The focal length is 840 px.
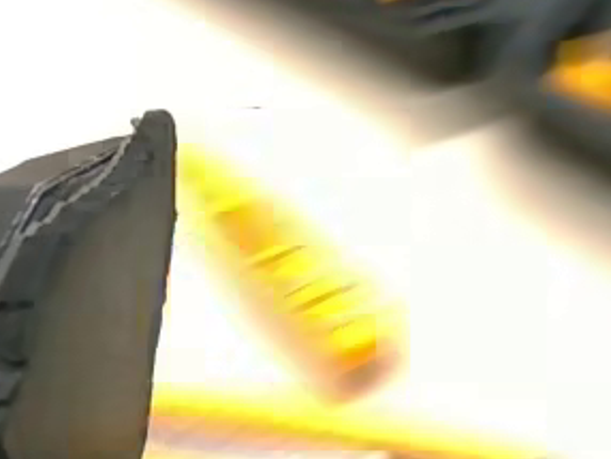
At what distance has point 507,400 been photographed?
189 millimetres

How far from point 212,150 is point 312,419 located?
91mm

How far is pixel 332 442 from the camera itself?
19.2 cm

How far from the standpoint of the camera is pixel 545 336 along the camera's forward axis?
0.195 meters

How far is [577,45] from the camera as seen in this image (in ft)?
0.705

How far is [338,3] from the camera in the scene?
0.241 metres

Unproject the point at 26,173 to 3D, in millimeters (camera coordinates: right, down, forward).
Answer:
(-25, -5, 78)

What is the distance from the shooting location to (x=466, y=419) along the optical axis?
7.44 inches

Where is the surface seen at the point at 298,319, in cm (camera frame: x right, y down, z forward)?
(-0.1, 2.2, 21.3)

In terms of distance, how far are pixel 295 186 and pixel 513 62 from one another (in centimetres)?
6.9

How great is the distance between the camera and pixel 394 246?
0.220 metres

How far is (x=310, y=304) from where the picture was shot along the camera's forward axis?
21.3 centimetres

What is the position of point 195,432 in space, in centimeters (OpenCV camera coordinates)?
(-2.5, 4.7, 20.2)

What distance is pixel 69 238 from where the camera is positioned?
6.9cm
